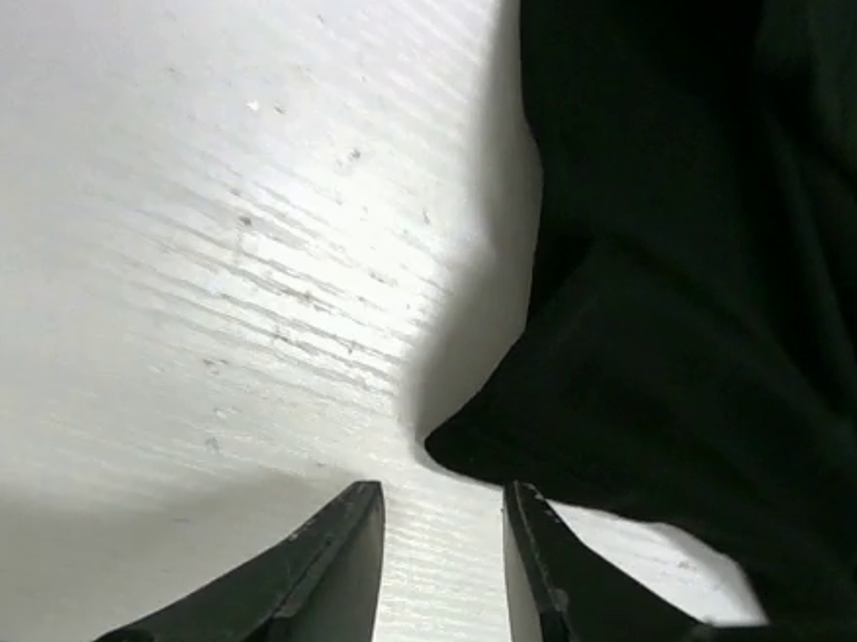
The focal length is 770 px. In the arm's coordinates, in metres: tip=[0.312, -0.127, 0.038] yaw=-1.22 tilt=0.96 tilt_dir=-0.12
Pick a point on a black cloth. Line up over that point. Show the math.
Black cloth: at (811, 347)
Where the gripper would land: (374, 482)
Offset right in the picture ≈ 0.141 m
Offset up in the picture ≈ 0.031 m
Picture right, in the arm's axes = (cos(yaw), sin(yaw)) = (cos(-1.22), sin(-1.22)) = (0.344, -0.939)
Picture up, in the arm's axes = (-sin(yaw), cos(yaw)) = (0.939, 0.344)
Move = offset right · picture right + offset up · picture up = 0.141 · (0.344, -0.939) + 0.031 · (0.939, 0.344) = (0.078, -0.122) m
New position = tip + move = (0.312, -0.127) + (0.078, -0.122) = (0.390, -0.249) m
Distance to move = √(0.078² + (-0.122)²) = 0.145 m
Lined up before the move (within 0.02 m)? 0.145 ≥ 0.02, so no
